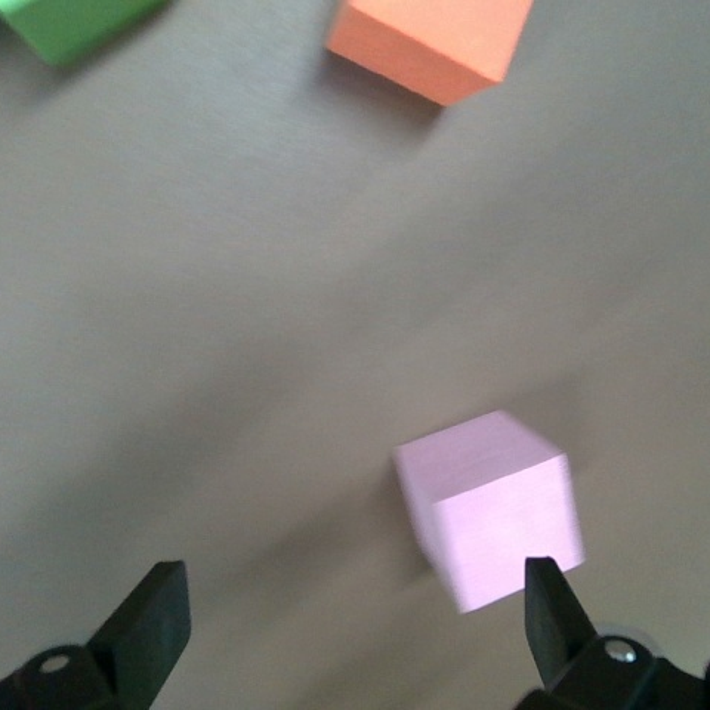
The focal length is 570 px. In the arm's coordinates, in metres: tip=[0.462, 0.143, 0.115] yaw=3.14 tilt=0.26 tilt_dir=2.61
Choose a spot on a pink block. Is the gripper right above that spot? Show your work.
Pink block: at (485, 484)
Where the gripper would land: (314, 421)
Offset right in the image ≈ 0.066 m
Offset up in the image ≈ -0.013 m
Image right, in the arm's axes = (cos(yaw), sin(yaw)) = (cos(3.14), sin(3.14)) = (-1.000, 0.002)
Image up, in the arm's axes = (-sin(yaw), cos(yaw)) = (-0.002, -1.000)
Move = offset right × image right + offset up × image up = 0.066 × (-1.000, 0.002) + (-0.013) × (-0.002, -1.000) = (-0.066, 0.013) m
Target = tip + move = (0.462, 0.143) + (-0.066, 0.013) = (0.396, 0.156) m
Distance to move = √((-0.066)² + 0.013²) = 0.067 m
Lined up (within 0.02 m)? 0.067 ≥ 0.02, so no
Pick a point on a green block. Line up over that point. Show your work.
Green block: at (61, 30)
Where the gripper would land: (314, 421)
Offset right in the image ≈ -0.080 m
Offset up in the image ≈ 0.160 m
Image right, in the arm's axes = (cos(yaw), sin(yaw)) = (cos(3.14), sin(3.14)) = (-1.000, 0.002)
Image up, in the arm's axes = (-sin(yaw), cos(yaw)) = (-0.002, -1.000)
Move = offset right × image right + offset up × image up = -0.080 × (-1.000, 0.002) + 0.160 × (-0.002, -1.000) = (0.080, -0.160) m
Target = tip + move = (0.462, 0.143) + (0.080, -0.160) = (0.542, -0.017) m
Distance to move = √(0.080² + (-0.160)²) = 0.179 m
Lined up to begin with (within 0.02 m)? 0.179 ≥ 0.02, so no
